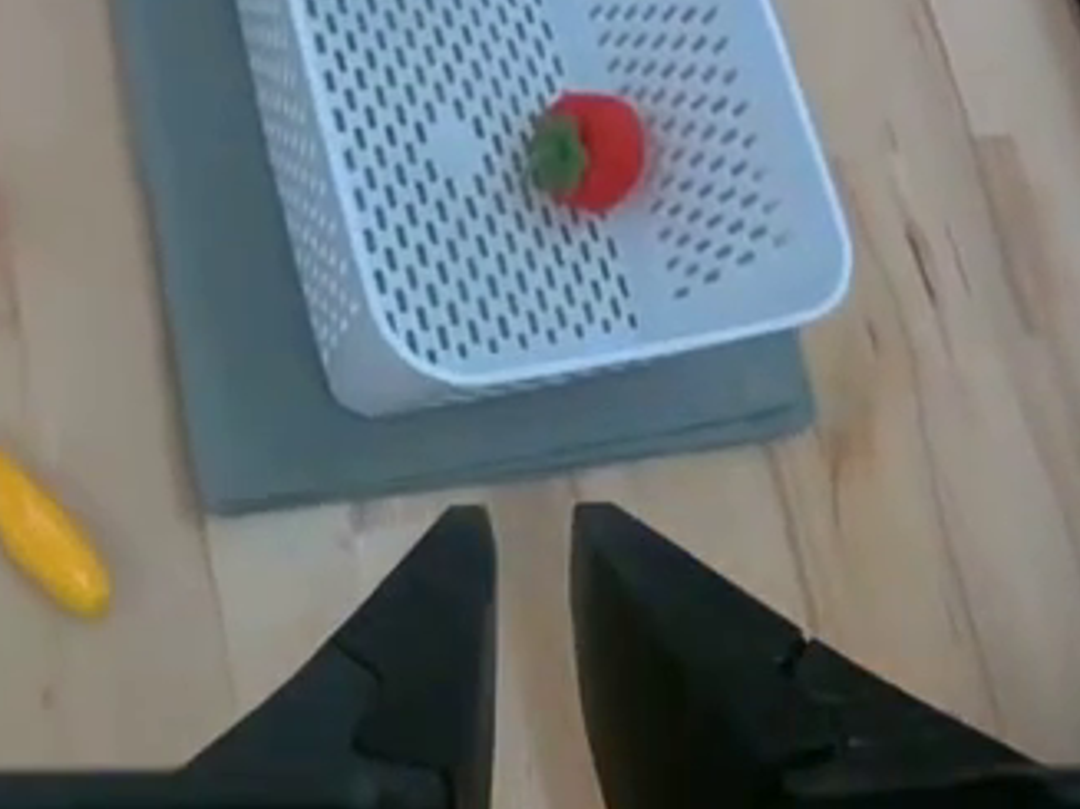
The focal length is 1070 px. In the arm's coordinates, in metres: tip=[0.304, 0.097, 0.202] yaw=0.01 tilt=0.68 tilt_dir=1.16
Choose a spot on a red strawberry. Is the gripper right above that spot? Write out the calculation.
Red strawberry: pixel (589, 150)
Spot straight below the gripper: (226, 604)
Offset right in the picture ≈ 0.106 m
Offset up in the picture ≈ 0.146 m
Picture right, in the arm's axes = (cos(yaw), sin(yaw)) = (cos(0.01), sin(0.01)) = (1.000, 0.010)
Picture up, in the arm's axes = (-sin(yaw), cos(yaw)) = (-0.010, 1.000)
Move = offset right × picture right + offset up × picture up = 0.106 × (1.000, 0.010) + 0.146 × (-0.010, 1.000) = (0.105, 0.147) m
New position = tip + move = (0.304, 0.097) + (0.105, 0.147) = (0.409, 0.244) m
Distance to move = √(0.105² + 0.147²) = 0.181 m
Lined up (within 0.02 m)? 0.181 ≥ 0.02, so no
